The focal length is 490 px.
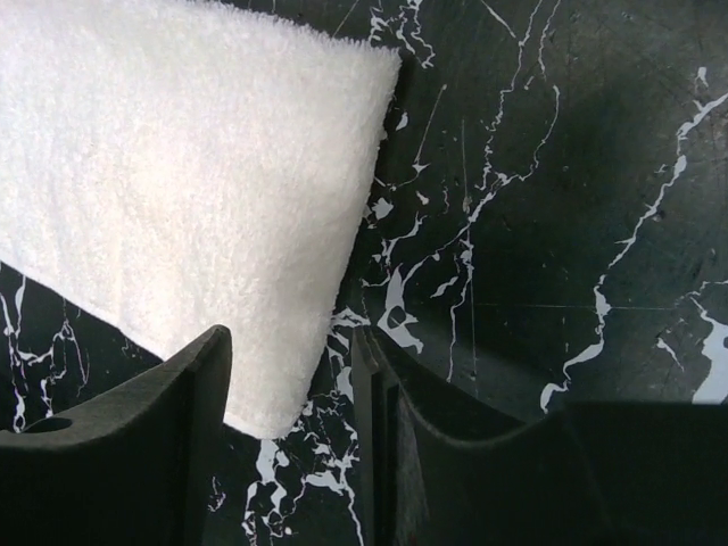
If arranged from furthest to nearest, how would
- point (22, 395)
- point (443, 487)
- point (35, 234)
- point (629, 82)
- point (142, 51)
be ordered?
1. point (22, 395)
2. point (35, 234)
3. point (142, 51)
4. point (629, 82)
5. point (443, 487)

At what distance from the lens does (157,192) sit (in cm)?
20.2

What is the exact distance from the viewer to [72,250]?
0.24m

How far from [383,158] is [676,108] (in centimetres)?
8.5

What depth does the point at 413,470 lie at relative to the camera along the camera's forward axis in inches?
3.05

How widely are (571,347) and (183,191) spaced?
0.15 meters

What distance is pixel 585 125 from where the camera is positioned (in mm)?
149

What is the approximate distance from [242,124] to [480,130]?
0.08 meters

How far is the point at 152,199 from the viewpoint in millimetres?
204

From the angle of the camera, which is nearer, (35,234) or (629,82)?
(629,82)

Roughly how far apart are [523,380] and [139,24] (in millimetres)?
198

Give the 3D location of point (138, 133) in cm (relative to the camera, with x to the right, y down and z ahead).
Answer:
(-9.5, -5.8, 19.9)

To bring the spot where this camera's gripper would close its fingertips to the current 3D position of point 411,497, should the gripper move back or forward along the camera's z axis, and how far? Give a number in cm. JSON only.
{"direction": "back", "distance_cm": 6.7}

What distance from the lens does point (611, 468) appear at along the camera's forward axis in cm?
3.6

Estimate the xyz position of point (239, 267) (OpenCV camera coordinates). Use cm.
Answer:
(-4.7, -0.2, 18.3)

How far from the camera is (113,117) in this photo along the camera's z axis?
202 millimetres

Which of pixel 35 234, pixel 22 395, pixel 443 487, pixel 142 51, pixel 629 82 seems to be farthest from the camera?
pixel 22 395

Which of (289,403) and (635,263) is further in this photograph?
(289,403)

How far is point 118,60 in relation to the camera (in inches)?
7.71

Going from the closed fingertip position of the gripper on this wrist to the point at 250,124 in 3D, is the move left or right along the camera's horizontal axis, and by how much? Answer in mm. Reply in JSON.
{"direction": "left", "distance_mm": 19}

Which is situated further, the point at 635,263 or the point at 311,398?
the point at 311,398

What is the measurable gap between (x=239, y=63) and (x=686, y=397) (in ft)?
0.60

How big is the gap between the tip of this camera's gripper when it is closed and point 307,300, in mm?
36

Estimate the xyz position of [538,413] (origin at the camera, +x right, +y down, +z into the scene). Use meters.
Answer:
(0.061, 0.049, 0.178)

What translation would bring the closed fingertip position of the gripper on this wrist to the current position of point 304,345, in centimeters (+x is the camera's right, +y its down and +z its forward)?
(-0.1, 0.9, 4.3)

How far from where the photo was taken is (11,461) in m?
0.04

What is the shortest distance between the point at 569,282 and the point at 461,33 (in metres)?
0.09
